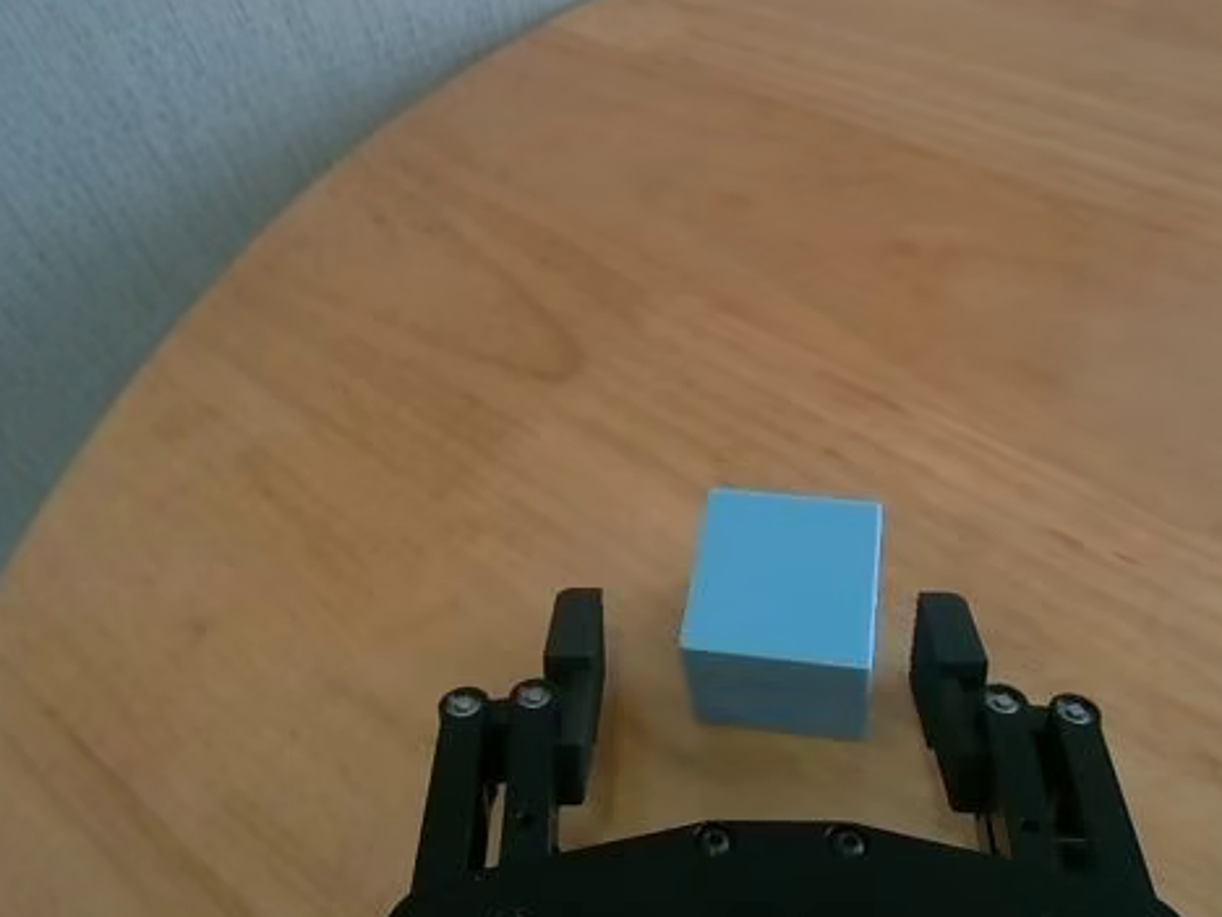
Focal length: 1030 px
Measured across, the light blue block comes to 3.0 centimetres.
The light blue block lies at roughly 16.0 centimetres from the camera.
